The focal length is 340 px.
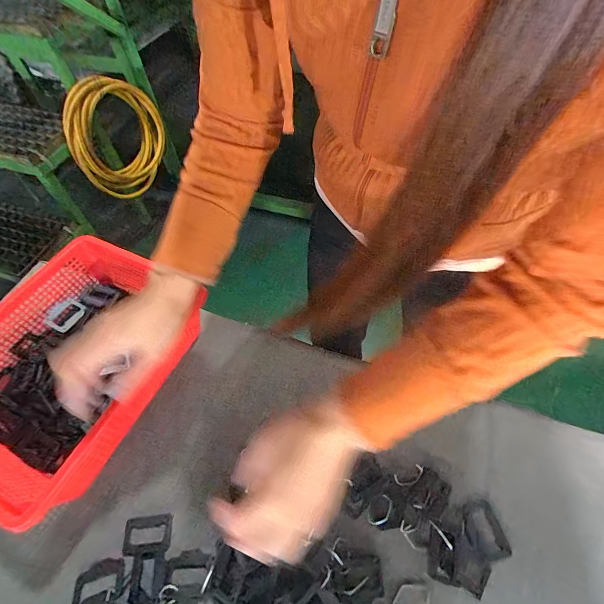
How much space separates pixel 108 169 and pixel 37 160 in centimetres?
22.2

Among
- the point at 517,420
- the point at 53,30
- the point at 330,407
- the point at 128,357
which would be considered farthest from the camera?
the point at 53,30

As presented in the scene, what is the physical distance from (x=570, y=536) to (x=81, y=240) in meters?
0.726

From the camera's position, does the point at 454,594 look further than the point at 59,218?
No

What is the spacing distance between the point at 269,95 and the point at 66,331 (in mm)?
429

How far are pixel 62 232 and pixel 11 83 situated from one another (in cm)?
135.5

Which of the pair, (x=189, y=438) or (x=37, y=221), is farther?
(x=37, y=221)

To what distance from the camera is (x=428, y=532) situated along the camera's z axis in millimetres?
398

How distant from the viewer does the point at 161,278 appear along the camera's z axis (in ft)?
1.101

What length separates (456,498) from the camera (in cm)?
41.5

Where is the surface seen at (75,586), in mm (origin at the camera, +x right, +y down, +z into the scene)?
(-238, 298, 376)

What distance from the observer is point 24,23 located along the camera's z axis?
102.6 centimetres

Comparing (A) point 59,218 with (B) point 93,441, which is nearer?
(B) point 93,441

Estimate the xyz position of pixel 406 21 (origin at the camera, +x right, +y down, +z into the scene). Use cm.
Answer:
(5.0, -13.4, 15.6)

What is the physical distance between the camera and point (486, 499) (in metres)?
0.414

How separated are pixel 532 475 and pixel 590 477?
6.7cm

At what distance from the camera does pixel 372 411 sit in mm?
263

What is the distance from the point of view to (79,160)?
1.073 metres

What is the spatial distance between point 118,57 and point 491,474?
5.349 ft

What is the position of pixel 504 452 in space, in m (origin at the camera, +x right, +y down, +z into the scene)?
(0.252, 0.186, 0.441)

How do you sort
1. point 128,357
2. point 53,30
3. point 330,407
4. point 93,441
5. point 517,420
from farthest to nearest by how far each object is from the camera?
point 53,30
point 517,420
point 93,441
point 128,357
point 330,407

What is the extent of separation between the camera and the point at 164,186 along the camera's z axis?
1.709m

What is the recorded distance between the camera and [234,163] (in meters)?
0.345
